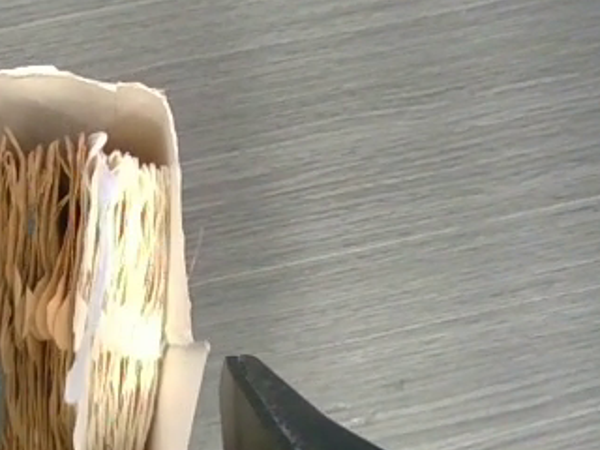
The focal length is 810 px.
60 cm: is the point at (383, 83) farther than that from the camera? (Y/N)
N
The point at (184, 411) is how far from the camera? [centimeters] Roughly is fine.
It's roughly 21 cm from the lens.
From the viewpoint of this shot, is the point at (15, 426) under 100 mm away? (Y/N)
N
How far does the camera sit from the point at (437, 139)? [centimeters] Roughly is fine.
38 cm, roughly.
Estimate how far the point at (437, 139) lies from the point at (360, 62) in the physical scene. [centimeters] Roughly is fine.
Roughly 5 cm.
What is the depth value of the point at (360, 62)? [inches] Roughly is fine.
Somewhere near 15 in.
